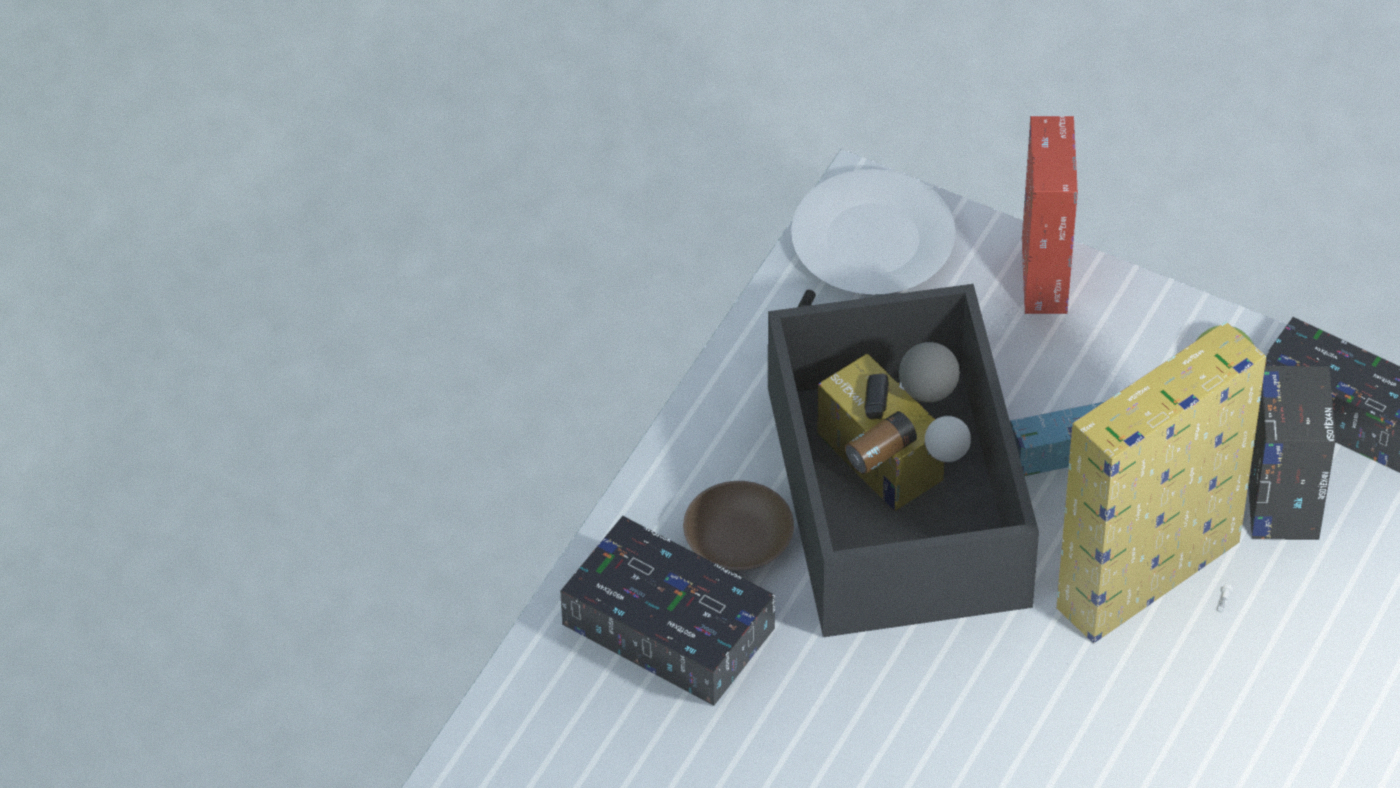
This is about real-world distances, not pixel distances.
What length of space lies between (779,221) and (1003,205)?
0.881 feet

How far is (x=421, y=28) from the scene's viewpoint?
5510 mm

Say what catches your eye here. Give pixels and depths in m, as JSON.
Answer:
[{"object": "bowl", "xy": [738, 525], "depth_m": 4.236}, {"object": "ball", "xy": [947, 439], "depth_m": 4.161}]

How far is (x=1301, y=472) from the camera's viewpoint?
13.580 ft

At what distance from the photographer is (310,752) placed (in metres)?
4.848

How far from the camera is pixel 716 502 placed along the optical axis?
4243mm

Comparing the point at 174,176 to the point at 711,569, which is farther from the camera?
the point at 174,176

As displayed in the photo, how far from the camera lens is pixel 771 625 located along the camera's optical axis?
4.152 metres

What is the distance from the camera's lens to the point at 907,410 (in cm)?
421.9

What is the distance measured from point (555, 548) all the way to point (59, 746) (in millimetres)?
596

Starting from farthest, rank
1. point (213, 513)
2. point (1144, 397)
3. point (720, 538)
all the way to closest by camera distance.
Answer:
1. point (213, 513)
2. point (720, 538)
3. point (1144, 397)

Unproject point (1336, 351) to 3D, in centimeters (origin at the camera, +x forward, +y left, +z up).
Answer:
(427.8, -61.1, 4.1)

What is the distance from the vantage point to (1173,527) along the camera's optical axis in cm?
410.2

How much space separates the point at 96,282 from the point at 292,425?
326 mm

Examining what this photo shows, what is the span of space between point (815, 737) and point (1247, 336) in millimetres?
606

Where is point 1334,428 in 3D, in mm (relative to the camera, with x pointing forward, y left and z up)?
(4111, -585, -32)

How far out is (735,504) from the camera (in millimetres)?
4247
